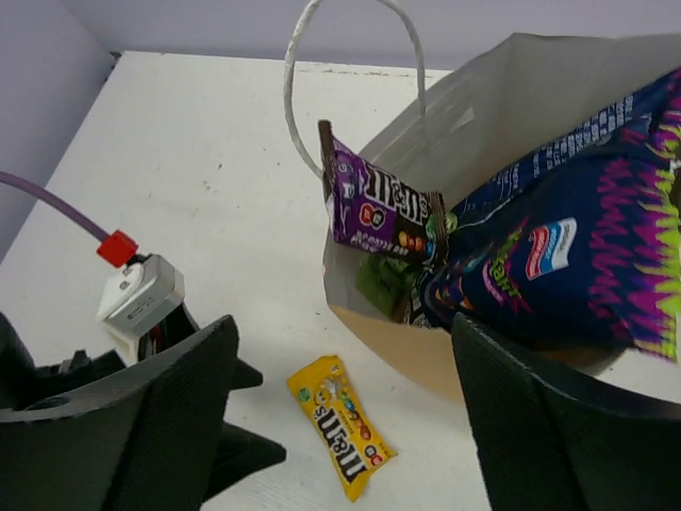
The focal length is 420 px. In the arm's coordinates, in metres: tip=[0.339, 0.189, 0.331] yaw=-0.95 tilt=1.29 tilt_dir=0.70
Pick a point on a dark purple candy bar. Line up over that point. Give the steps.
Dark purple candy bar: at (379, 215)
Spot straight below the gripper: (422, 396)
Offset right in the image ≈ 0.004 m
Offset up in the image ≈ 0.070 m
Image right, in the arm's axes = (cos(yaw), sin(yaw)) = (cos(-0.95), sin(-0.95)) = (0.582, -0.813)
Image up, in the arm's axes = (-sin(yaw), cos(yaw)) = (0.813, 0.582)
Move = offset right · image right + offset up · image up = 0.004 · (0.582, -0.813) + 0.070 · (0.813, 0.582) = (0.059, 0.037) m
Goal = tip + move = (0.339, 0.189) + (0.059, 0.037) = (0.398, 0.226) m
Length of the move = √(0.059² + 0.037²) = 0.070 m
Lined up before the move (within 0.02 m)? 0.070 ≥ 0.02, so no
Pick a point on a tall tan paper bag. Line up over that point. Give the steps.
Tall tan paper bag: at (518, 96)
Spot straight below the gripper: (422, 396)
Offset right in the image ≈ 0.094 m
Offset up in the image ≈ 0.168 m
Image right, in the arm's axes = (cos(yaw), sin(yaw)) = (cos(-0.95), sin(-0.95)) = (0.582, -0.813)
Image up, in the arm's axes = (-sin(yaw), cos(yaw)) = (0.813, 0.582)
Move = offset right · image right + offset up · image up = 0.094 · (0.582, -0.813) + 0.168 · (0.813, 0.582) = (0.191, 0.021) m
Goal = tip + move = (0.339, 0.189) + (0.191, 0.021) = (0.530, 0.210) m
Length of the move = √(0.191² + 0.021²) = 0.192 m
Lined up before the move (within 0.02 m)? 0.192 ≥ 0.02, so no
